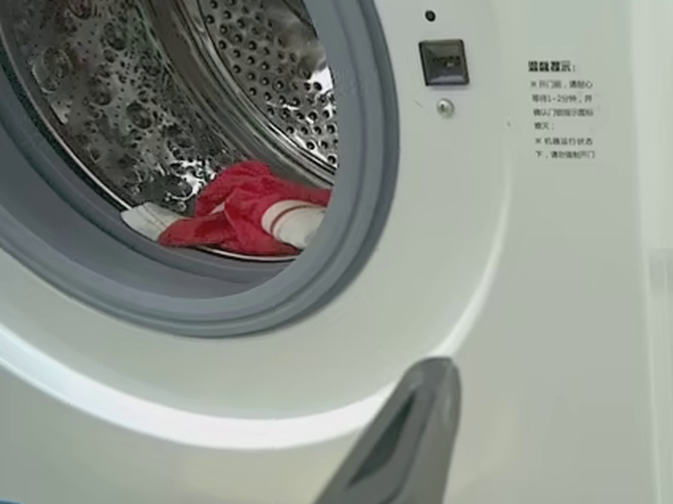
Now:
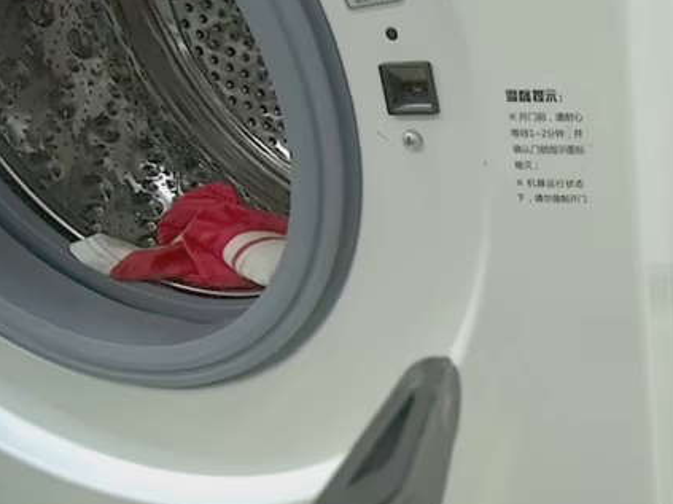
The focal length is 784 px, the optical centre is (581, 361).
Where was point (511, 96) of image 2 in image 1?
[533, 66]
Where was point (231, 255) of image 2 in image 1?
[269, 221]
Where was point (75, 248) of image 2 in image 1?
[125, 216]
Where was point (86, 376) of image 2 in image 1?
[139, 328]
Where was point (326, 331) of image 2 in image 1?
[362, 281]
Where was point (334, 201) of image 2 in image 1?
[374, 162]
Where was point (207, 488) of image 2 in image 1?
[246, 431]
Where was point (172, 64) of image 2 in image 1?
[197, 58]
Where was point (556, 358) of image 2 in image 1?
[565, 299]
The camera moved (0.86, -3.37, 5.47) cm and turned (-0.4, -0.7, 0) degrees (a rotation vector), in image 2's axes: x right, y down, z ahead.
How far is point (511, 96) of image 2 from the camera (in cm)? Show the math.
Same point in image 1: (533, 66)
Lens distortion: small
Corrected for the turn = (533, 66) rotated by (0.4, 0.7, 0) degrees = (542, 60)
Shift in y = 60 - 96 = -36 px
Pixels from centre = 60 - 361 = -301 px
Depth = (focal length * move down - pixels from centre * move ahead) / shift = (784 * (-3.37) - (-301) * 5.47) / (-36) = (-2642.08 - (-1646.47)) / (-36) = -995.61 / (-36) = 27.7 cm
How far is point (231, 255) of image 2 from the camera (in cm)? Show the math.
Same point in image 1: (269, 221)
Lens distortion: small
Corrected for the turn = (269, 221) rotated by (0.4, 0.7, 0) degrees = (280, 216)
Shift in x = 280 - 231 = 49 px
Pixels from centre = 280 - 581 = -301 px
Depth = (focal length * move right - pixels from centre * move ahead) / shift = (784 * 0.86 - (-301) * 5.47) / 49 = (674.24 - (-1646.47)) / 49 = 2320.71 / 49 = 47.4 cm
